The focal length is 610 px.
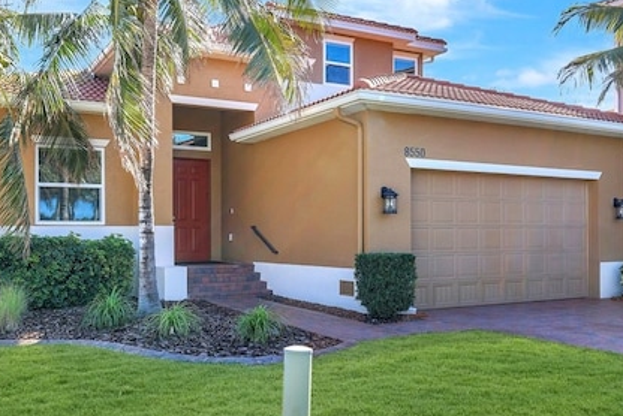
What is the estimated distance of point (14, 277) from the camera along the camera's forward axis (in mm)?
10862

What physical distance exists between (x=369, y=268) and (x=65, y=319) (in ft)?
17.0

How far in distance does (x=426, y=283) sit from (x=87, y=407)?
7.89 meters

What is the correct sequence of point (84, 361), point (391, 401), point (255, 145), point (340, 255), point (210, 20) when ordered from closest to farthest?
point (391, 401) → point (84, 361) → point (210, 20) → point (340, 255) → point (255, 145)

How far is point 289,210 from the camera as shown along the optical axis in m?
13.7

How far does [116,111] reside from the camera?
27.9 ft

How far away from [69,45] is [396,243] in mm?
6472

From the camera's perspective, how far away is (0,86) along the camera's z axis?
1073 centimetres

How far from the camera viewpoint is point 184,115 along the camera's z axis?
52.6 feet

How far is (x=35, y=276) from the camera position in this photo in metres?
11.1

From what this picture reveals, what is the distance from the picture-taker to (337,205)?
1201cm

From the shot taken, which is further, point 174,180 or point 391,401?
point 174,180

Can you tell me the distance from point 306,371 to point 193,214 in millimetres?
12406

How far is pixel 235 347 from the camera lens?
7940 millimetres

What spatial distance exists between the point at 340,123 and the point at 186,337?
551 cm

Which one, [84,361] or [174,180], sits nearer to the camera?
[84,361]

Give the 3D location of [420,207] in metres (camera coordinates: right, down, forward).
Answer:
(2.10, -0.01, 11.95)

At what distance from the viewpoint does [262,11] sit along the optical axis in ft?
31.5

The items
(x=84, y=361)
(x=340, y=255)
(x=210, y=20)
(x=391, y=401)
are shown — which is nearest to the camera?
(x=391, y=401)

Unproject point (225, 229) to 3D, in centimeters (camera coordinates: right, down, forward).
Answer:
(-233, 59, 1634)

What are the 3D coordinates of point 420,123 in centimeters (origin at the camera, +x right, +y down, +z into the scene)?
(207, -162, 1178)

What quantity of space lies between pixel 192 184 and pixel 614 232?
10.4m
